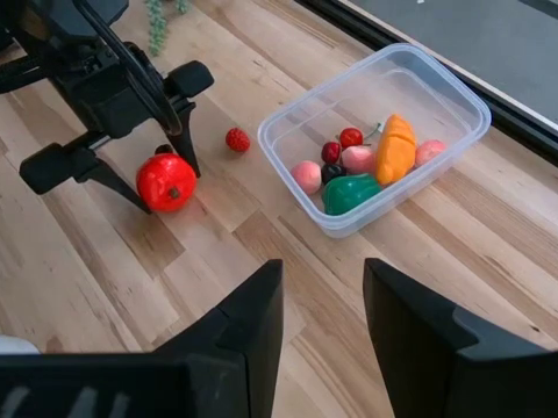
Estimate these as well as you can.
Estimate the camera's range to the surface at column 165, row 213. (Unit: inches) 16.1 in
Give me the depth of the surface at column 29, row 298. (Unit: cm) 39.2 cm
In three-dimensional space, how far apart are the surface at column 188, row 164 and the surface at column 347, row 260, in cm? 18.7 cm
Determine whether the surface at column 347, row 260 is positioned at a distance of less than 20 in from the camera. yes
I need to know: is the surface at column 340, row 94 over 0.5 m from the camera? no
